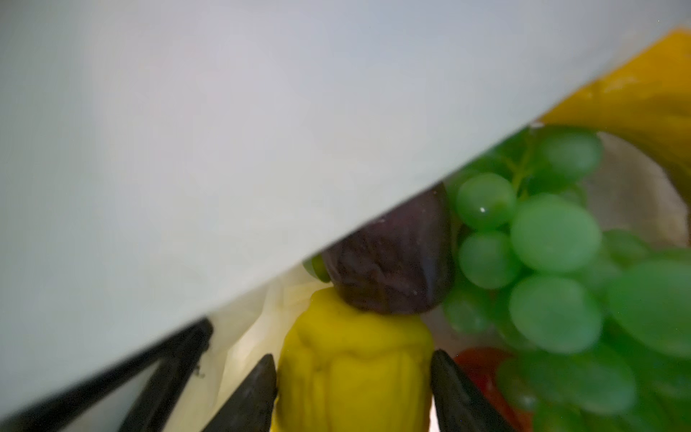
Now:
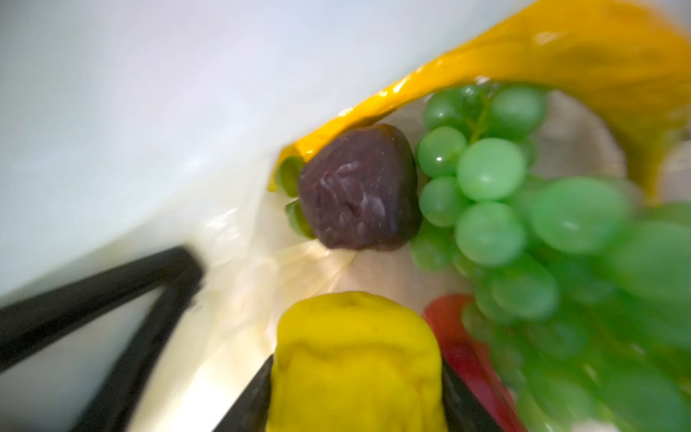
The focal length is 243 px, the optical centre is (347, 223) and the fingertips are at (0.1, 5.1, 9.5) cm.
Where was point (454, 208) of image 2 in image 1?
[502, 270]
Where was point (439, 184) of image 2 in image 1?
[484, 239]
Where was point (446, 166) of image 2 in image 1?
[491, 218]
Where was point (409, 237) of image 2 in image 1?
[444, 295]
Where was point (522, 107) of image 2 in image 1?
[578, 156]
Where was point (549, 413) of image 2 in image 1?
out of view
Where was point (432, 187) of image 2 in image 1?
[474, 241]
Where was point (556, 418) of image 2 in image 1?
out of view
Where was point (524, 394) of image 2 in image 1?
out of view
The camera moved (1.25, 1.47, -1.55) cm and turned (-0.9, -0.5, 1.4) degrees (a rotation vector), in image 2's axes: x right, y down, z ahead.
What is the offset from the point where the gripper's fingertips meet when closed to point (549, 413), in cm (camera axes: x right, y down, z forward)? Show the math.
Match in image 1: out of view, so can't triangulate
Estimated depth ≈ 8.5 cm
Right of the camera ≈ 7.1 cm
Down from the camera ≈ 6.2 cm
From the fingertips = (right, down, depth) − fingertips = (7.1, 6.2, 8.5) − (0.1, 5.1, 9.5) = (7.0, 1.1, -1.0) cm
Would the fingertips close on that exact spot? no
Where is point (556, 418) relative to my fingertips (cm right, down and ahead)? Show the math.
Match in image 1: out of view, so can't triangulate
Estimated depth ≈ 8.3 cm
Right of the camera ≈ 7.2 cm
Down from the camera ≈ 6.3 cm
From the fingertips = (right, down, depth) − fingertips = (7.2, 6.3, 8.3) − (0.1, 5.1, 9.5) = (7.1, 1.2, -1.2) cm
Would the fingertips close on that exact spot? no
